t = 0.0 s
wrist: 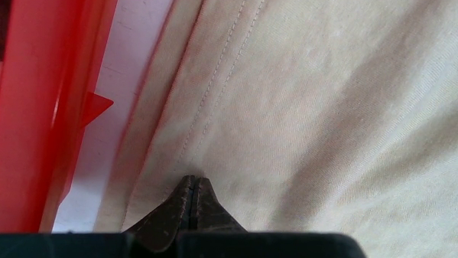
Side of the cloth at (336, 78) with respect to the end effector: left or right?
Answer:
right
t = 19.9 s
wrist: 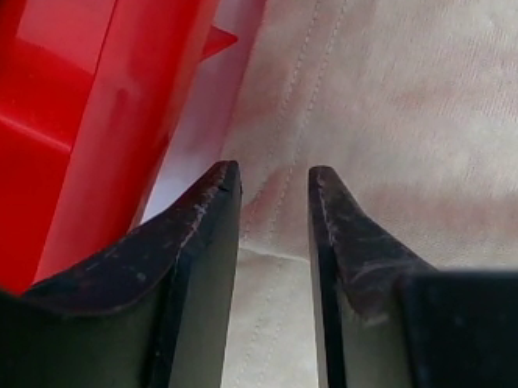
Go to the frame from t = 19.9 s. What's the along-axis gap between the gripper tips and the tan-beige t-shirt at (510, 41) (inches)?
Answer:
roughly 1.4 in
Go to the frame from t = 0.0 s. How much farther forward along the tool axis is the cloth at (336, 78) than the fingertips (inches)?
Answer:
roughly 1.2 in
